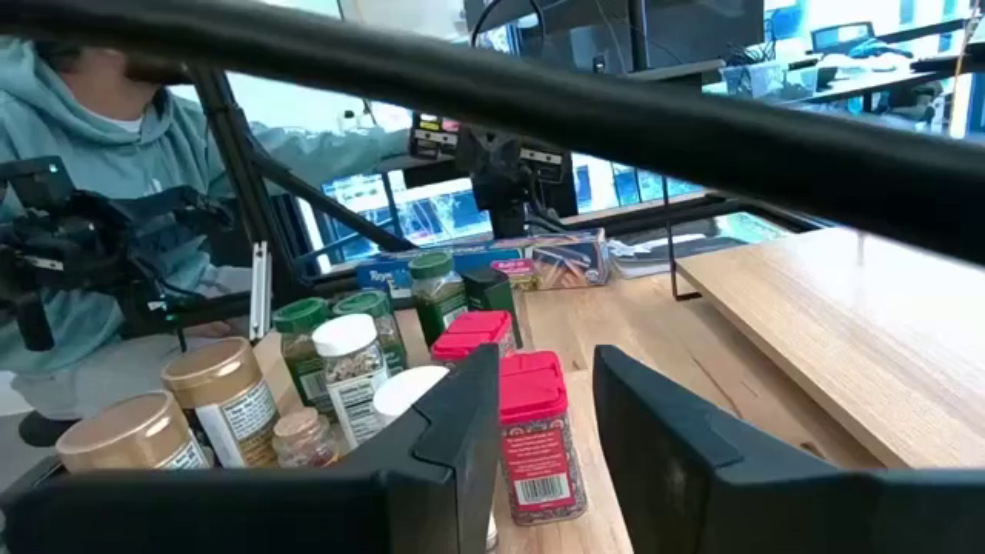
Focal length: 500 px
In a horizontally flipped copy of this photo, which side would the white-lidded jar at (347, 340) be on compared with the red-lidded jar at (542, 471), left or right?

right

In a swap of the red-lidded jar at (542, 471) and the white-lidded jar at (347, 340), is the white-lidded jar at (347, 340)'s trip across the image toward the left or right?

right

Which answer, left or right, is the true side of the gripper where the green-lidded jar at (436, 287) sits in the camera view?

left

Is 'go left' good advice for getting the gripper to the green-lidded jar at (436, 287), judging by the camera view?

yes

